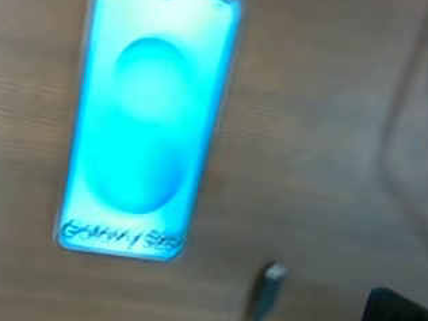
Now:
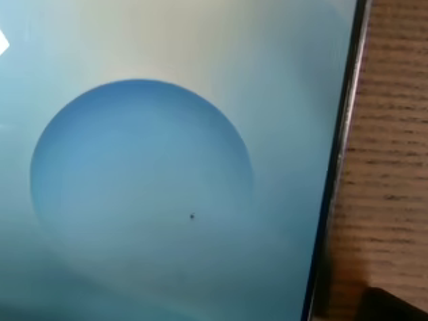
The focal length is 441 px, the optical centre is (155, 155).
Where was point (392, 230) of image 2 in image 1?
[239, 101]
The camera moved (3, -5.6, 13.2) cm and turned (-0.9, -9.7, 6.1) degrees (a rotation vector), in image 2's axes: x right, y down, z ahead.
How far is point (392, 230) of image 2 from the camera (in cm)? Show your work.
In image 1: (239, 101)
Lens distortion: small
With the camera's turn undone = (239, 101) rotated by (0.9, 9.7, -6.1) degrees = (313, 78)
Disparity in y = 78 - 230 = -152 px
Pixels from centre = 78 - 155 = -77 px
Depth = (focal length * move down - pixels from centre * move ahead) / disparity = (441 * (-5.6) - (-77) * 13.2) / (-152) = (-2469.6 - (-1016.4)) / (-152) = -1453.2 / (-152) = 9.6 cm
